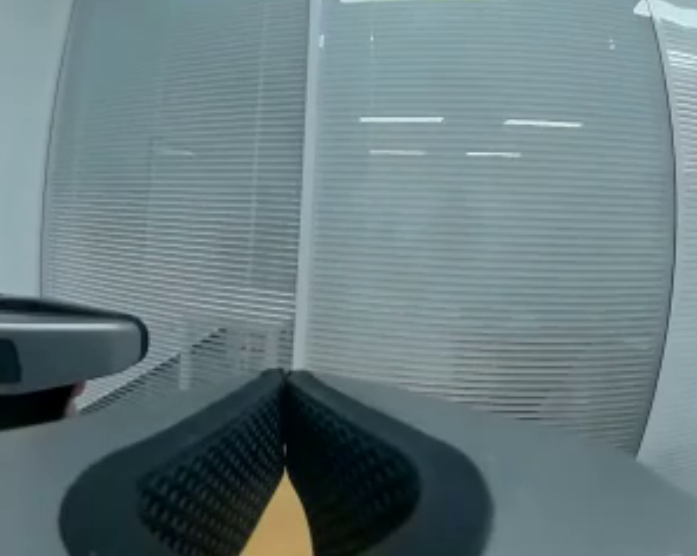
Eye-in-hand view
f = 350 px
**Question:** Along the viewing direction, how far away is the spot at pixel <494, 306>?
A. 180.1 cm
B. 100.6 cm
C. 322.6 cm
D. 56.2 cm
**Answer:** B

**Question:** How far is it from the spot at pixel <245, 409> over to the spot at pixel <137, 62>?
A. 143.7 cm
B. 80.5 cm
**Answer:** A

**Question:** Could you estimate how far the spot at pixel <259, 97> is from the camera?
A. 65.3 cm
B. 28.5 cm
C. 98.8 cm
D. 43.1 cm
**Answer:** C

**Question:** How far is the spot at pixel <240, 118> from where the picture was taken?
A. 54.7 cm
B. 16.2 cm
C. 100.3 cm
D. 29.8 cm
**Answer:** C

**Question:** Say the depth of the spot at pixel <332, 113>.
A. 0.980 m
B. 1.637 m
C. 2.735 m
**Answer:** A

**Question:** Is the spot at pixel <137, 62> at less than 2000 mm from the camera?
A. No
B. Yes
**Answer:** B

